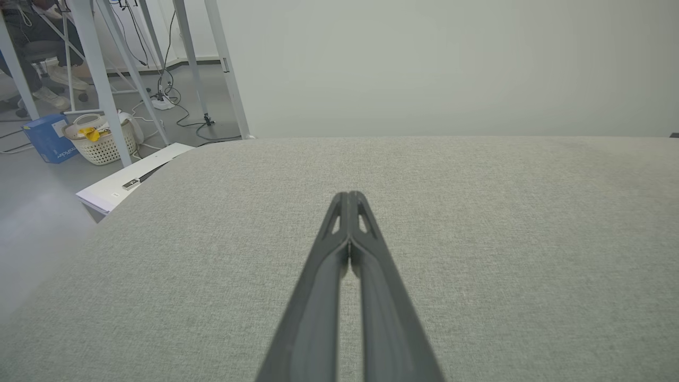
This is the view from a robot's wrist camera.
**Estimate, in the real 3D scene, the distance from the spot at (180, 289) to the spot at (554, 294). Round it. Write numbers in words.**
thirty-one centimetres

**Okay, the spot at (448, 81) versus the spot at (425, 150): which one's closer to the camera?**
the spot at (425, 150)

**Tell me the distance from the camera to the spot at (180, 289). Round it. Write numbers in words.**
twenty-two centimetres

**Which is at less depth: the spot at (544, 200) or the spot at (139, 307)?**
the spot at (139, 307)

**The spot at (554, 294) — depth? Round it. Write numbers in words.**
twenty centimetres

